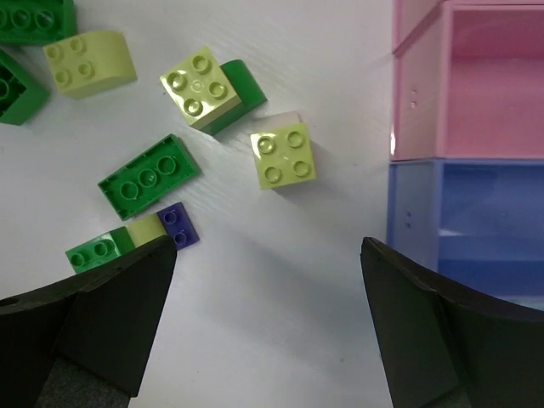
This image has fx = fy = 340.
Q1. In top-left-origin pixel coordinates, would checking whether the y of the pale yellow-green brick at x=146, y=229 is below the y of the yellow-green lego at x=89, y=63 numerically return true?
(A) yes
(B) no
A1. B

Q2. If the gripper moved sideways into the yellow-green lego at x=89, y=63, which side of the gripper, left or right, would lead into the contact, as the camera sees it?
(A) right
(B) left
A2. B

